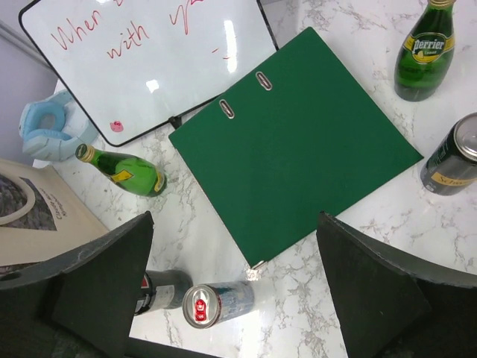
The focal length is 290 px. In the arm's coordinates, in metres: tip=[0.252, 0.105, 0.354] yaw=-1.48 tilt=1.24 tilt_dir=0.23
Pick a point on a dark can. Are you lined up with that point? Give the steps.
Dark can: at (455, 156)
Where the gripper would land if lowered straight down: (322, 263)
Error right in the picture ≈ 0.163 m
Error up in the picture ≈ 0.093 m
Picture right, in the arm's axes = (cos(yaw), sin(yaw)) = (cos(-1.48), sin(-1.48)) = (0.091, -0.996)
Picture up, in the arm's axes = (-sin(yaw), cos(yaw)) = (0.996, 0.091)
Move = error right × picture right + error up × picture up = 0.163 × (0.091, -0.996) + 0.093 × (0.996, 0.091) = (0.107, -0.154) m
Goal = tip + move = (0.252, 0.105) + (0.107, -0.154) = (0.359, -0.049) m
Length of the move = √(0.107² + (-0.154)²) = 0.188 m
Lined up (within 0.02 m)? 0.188 ≥ 0.02, so no
